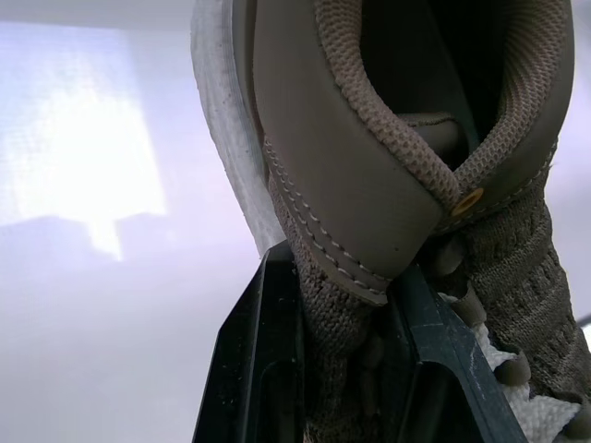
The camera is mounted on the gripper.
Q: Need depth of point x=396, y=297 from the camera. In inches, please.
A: I'd estimate 2.6 in.
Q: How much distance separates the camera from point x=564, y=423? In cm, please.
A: I'd say 8.0 cm.
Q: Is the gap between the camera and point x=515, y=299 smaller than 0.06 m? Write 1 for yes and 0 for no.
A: 0
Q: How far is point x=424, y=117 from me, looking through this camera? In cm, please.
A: It's 7.4 cm away.
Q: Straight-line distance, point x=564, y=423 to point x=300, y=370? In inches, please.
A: Looks like 2.6 in.
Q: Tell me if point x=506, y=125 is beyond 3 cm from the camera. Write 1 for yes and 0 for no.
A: 1
